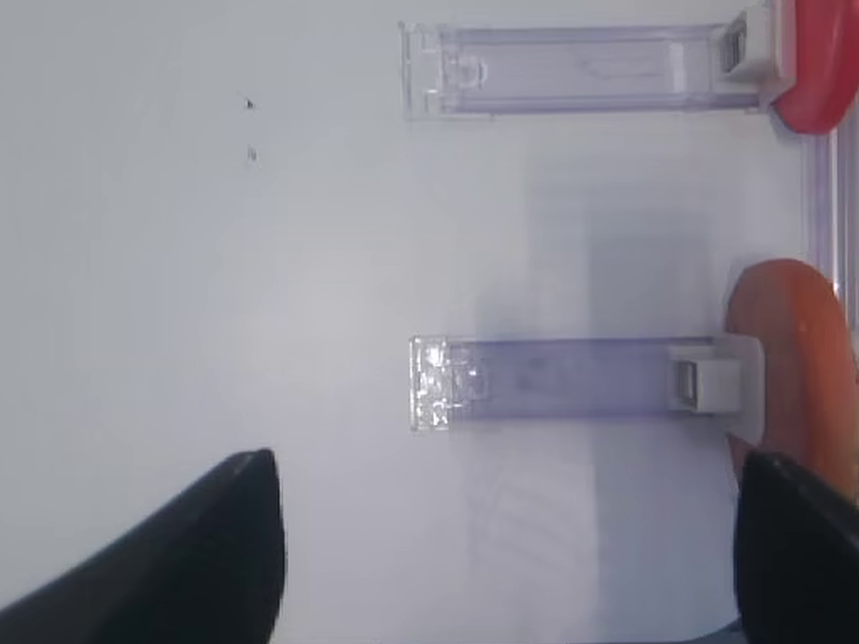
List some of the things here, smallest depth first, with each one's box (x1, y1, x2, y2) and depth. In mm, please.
1. clear plastic rail: [402, 25, 760, 119]; 338 mm
2. clear plastic rail: [410, 338, 712, 430]; 342 mm

